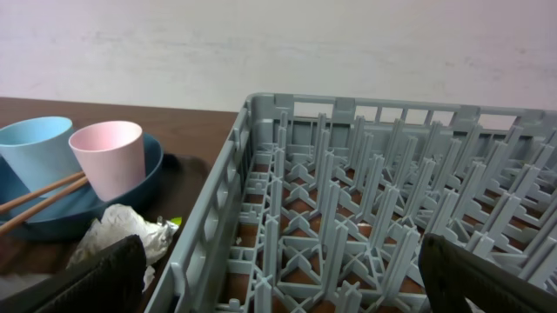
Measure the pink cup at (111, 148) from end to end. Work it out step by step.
Actual size ≈ 9.1 cm
Opposite edges: (98, 123), (133, 188)
Apparent size = √((133 - 98)² + (188 - 123)²) = 74 px
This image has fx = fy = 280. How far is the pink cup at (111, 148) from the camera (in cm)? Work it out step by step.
Distance from the camera = focal length · actual size / apparent size = 280 · 9.1 / 74 = 34.4 cm
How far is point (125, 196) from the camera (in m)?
0.308
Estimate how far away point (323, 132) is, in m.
0.364
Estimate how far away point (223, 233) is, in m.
0.259
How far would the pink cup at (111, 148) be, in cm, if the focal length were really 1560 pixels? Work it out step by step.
Distance from the camera = focal length · actual size / apparent size = 1560 · 9.1 / 74 = 191.8 cm
